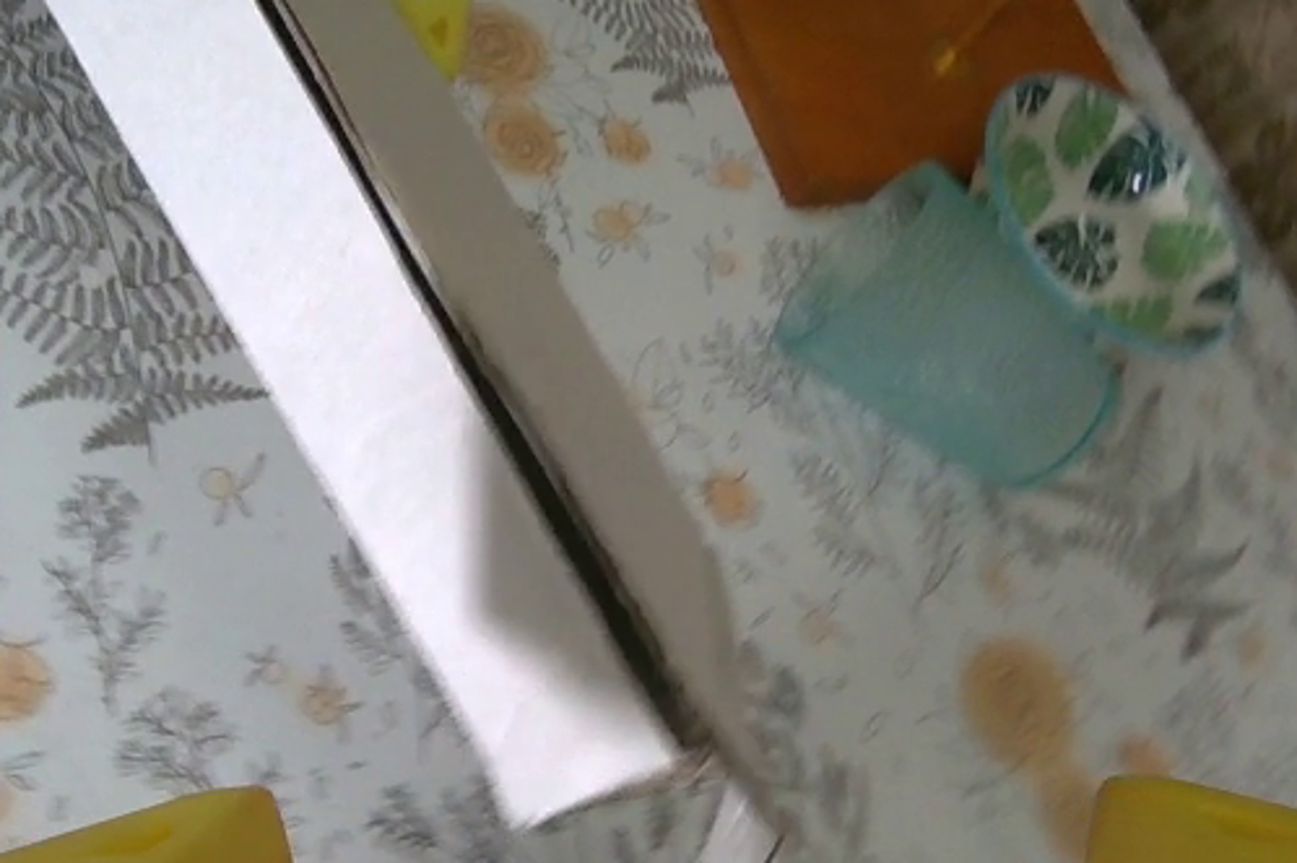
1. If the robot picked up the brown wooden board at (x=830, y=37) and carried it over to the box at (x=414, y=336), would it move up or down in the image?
Down.
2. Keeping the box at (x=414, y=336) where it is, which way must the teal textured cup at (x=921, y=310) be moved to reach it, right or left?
Left.
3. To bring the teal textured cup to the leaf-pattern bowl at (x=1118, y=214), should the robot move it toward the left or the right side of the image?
Right.
